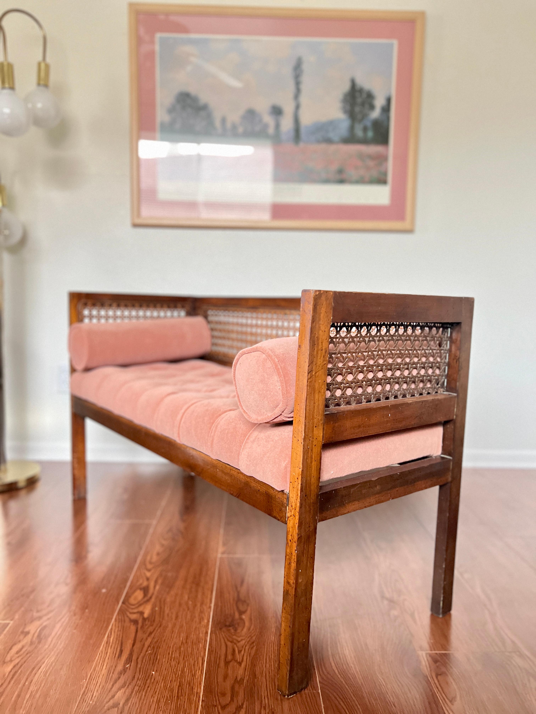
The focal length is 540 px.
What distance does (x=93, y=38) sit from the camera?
6.70 feet

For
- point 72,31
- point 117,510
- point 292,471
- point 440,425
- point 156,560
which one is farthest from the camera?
point 72,31

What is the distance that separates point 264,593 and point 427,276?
1457mm

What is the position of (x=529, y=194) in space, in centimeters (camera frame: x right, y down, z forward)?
(106, -66, 217)

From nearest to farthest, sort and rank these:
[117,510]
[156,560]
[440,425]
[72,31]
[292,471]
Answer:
1. [292,471]
2. [440,425]
3. [156,560]
4. [117,510]
5. [72,31]

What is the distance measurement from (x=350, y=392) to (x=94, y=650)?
2.26 ft

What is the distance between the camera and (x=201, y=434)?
1.09 m

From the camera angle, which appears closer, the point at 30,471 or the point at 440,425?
the point at 440,425

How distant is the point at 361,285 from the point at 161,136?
976 millimetres

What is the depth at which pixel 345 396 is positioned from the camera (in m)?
0.95

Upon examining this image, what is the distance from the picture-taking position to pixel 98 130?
209cm

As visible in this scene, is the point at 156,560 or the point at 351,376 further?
the point at 156,560

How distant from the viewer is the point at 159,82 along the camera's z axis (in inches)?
80.4

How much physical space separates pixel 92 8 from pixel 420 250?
157 cm

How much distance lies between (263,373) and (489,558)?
95 centimetres

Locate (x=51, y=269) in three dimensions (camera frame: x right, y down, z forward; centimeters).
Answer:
(-87, -35, 216)

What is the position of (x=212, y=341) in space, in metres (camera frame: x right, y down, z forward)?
(-0.21, -0.06, 2.03)

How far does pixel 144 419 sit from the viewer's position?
1310 mm

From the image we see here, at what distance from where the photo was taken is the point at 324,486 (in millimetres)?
926

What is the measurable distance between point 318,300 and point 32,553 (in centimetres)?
108

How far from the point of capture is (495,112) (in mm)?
2123

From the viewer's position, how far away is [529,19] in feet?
6.78

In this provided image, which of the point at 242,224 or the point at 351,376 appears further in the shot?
the point at 242,224
